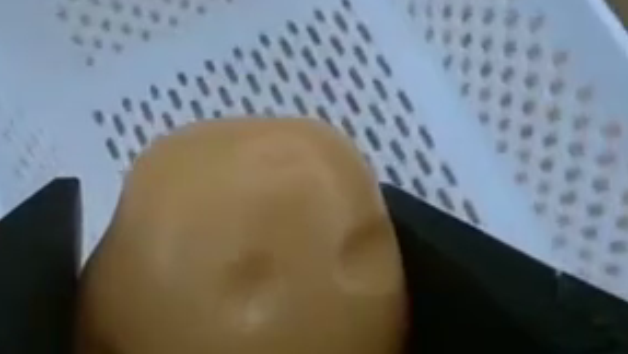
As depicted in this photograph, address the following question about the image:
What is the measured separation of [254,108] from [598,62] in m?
0.110

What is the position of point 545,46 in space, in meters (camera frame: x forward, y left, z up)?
(0.193, -0.058, 0.034)

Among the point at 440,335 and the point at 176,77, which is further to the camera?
the point at 176,77

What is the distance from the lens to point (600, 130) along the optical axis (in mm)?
189

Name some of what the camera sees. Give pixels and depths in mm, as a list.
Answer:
- tan-yellow potato (239, 289): 85 mm
- perforated floor (432, 114): 250 mm

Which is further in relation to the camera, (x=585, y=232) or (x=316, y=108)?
(x=316, y=108)

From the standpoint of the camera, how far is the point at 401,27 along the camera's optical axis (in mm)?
252

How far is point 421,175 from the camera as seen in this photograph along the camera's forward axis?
0.811 ft

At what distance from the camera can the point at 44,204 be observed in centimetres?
9.3

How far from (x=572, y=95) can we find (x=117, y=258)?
14.1 centimetres

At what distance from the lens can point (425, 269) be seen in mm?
95

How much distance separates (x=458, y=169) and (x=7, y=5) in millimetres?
152

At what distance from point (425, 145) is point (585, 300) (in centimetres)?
17.3

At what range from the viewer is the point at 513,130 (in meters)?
0.226

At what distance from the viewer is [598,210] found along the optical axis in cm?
20.6

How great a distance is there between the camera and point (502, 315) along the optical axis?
0.080 m

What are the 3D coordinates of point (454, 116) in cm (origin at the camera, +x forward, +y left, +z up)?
(24.8, -4.5, 2.1)

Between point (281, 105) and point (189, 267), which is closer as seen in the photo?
point (189, 267)
